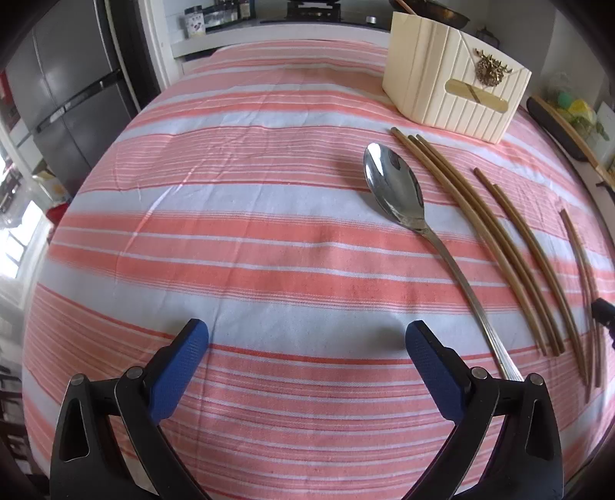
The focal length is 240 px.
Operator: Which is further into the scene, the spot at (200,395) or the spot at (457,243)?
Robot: The spot at (457,243)
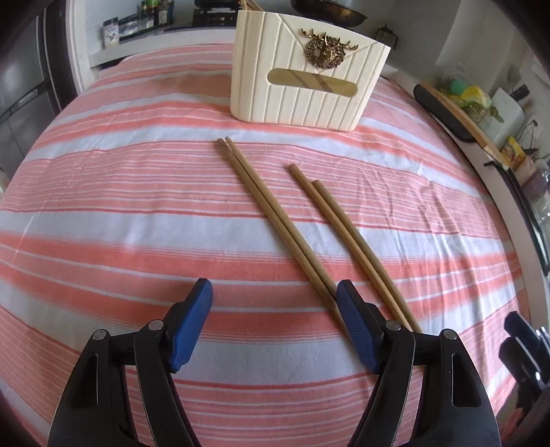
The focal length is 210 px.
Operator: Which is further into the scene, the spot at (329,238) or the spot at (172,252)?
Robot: The spot at (329,238)
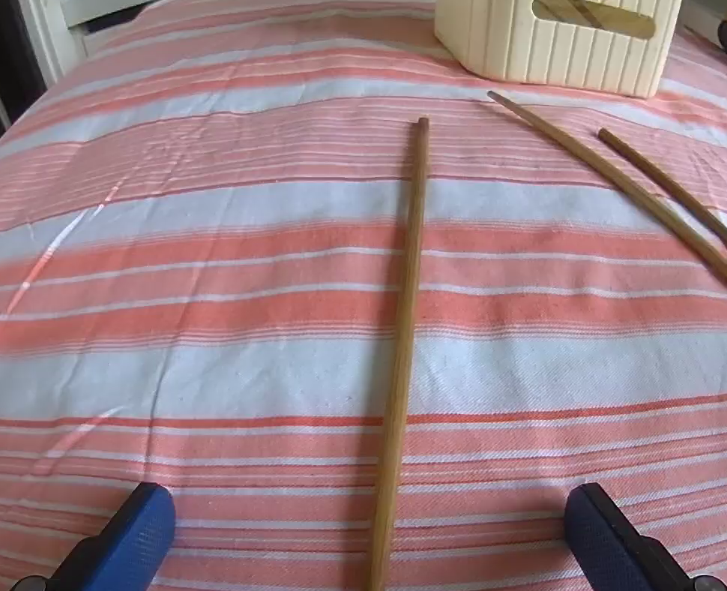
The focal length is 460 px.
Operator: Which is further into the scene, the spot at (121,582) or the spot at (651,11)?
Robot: The spot at (651,11)
